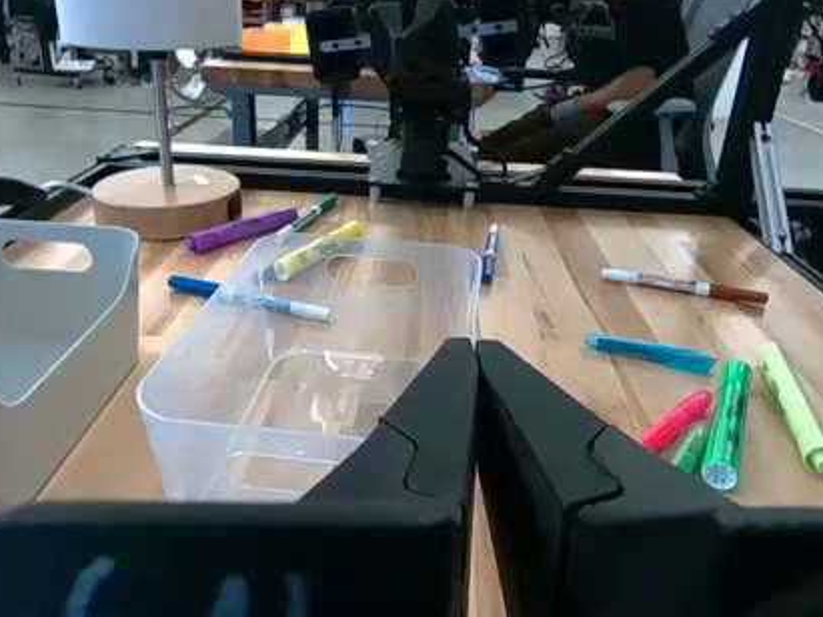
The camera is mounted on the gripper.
1. Is a 30 centimeters forward movement of the gripper going to overshoot the yellow-green marker at (821, 457) with the fingertips?
(1) No
(2) Yes
2
2. As seen in the picture, which way should the gripper move horizontally to make room between itself and the pink highlighter at (687, 413)?
(1) right
(2) left
2
3. To put the pink highlighter at (687, 413) where the yellow-green marker at (821, 457) is, should it go right or left in the photo?
(1) left
(2) right
2
4. gripper goes 40 centimeters forward, fingertips past the pink highlighter at (687, 413)?
(1) No
(2) Yes
2
5. Quick question: up or down in the image to get the gripper closer to the pink highlighter at (687, 413)?
(1) down
(2) up
1
